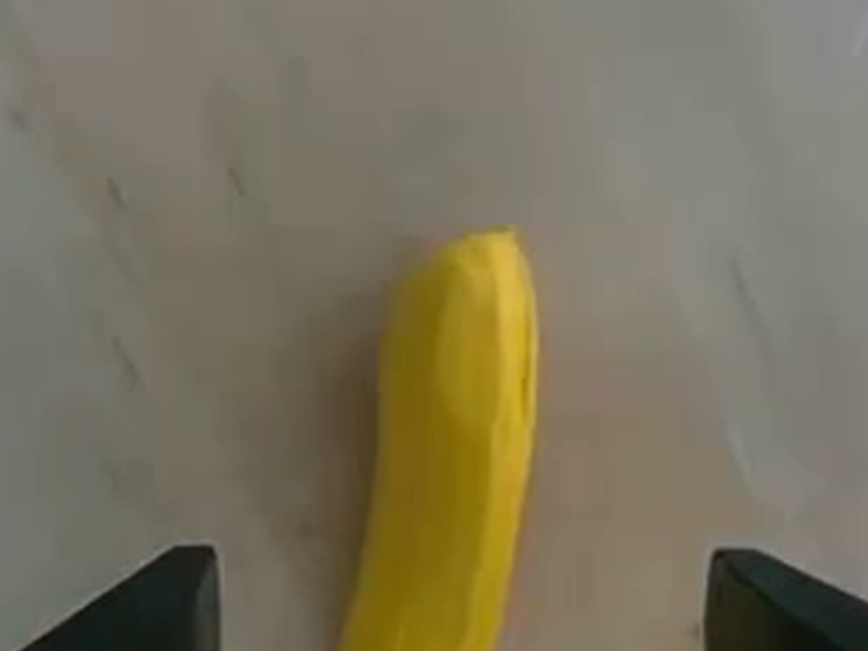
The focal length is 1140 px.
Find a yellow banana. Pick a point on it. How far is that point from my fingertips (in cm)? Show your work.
Where the fingertips would meet: at (495, 598), depth ≈ 10.9 cm
Yellow banana: at (456, 355), depth ≈ 10.4 cm
Ahead = object depth - fingertip depth = 10.4 - 10.9 = -0.5 cm
Right of the fingertips ≈ -0.4 cm
Down from the fingertips ≈ -2.3 cm
Straight-line distance = √(ahead² + right² + down²) = √((-0.5)² + (-0.4)² + (-2.3)²) = 2.4 cm
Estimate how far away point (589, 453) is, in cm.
11.9
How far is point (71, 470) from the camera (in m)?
0.114
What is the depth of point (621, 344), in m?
0.118
